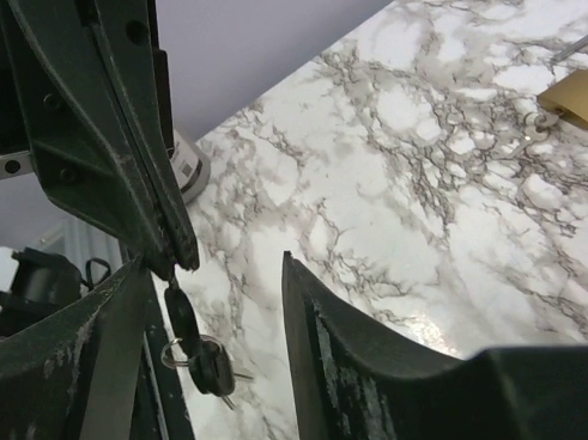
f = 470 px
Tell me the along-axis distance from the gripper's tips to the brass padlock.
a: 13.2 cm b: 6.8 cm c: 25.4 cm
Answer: c
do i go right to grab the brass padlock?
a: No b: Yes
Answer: b
